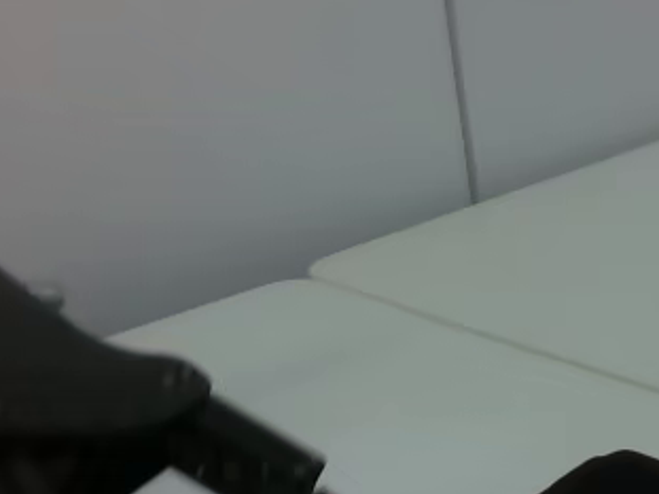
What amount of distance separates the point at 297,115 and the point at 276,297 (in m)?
0.14

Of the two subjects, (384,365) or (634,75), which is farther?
(634,75)

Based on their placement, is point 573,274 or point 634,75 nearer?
point 573,274

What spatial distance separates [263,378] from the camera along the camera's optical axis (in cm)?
70.4

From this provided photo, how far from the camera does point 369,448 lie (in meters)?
0.59

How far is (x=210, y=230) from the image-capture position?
0.89 m

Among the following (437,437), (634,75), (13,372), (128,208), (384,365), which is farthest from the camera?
(634,75)

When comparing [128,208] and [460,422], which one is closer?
[460,422]

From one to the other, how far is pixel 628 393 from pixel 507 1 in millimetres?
462

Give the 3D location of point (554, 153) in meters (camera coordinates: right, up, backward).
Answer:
(0.181, 0.075, -1.031)

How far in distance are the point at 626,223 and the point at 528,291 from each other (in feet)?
0.44

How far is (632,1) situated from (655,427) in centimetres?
56.7

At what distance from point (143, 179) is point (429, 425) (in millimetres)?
335

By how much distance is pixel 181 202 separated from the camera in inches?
34.57

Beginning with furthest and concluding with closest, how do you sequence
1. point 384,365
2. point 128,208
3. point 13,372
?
point 128,208, point 384,365, point 13,372

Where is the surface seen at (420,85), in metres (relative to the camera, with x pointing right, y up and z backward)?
(0.068, 0.119, -0.958)

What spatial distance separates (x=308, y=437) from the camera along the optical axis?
616 millimetres

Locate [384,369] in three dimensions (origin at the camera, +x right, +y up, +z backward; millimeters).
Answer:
(29, -66, -686)

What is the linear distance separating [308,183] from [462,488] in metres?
0.42

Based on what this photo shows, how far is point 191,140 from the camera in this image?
2.871ft

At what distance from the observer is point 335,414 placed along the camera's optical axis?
640 mm

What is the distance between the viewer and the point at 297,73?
0.91 metres

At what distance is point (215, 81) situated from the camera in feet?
2.88
